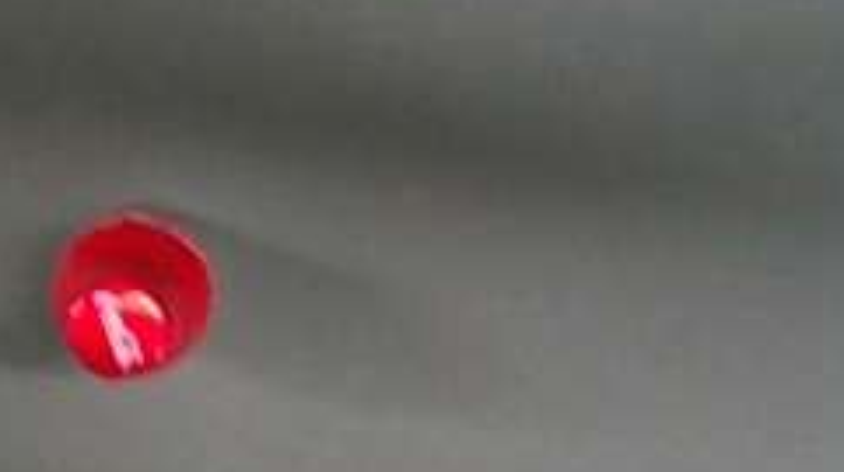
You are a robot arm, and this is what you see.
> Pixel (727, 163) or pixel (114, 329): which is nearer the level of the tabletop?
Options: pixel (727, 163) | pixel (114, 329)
pixel (727, 163)
